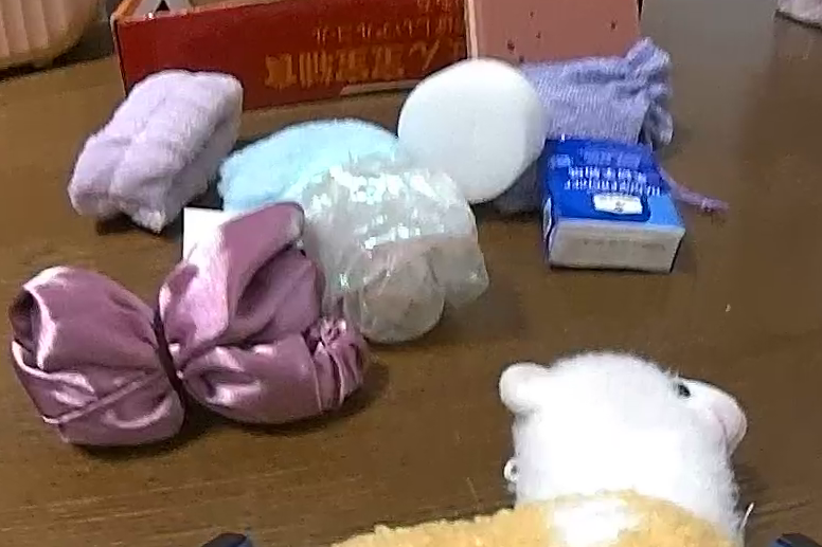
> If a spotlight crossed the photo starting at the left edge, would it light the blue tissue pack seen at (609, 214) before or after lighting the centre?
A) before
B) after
B
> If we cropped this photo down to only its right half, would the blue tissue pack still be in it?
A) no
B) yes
B
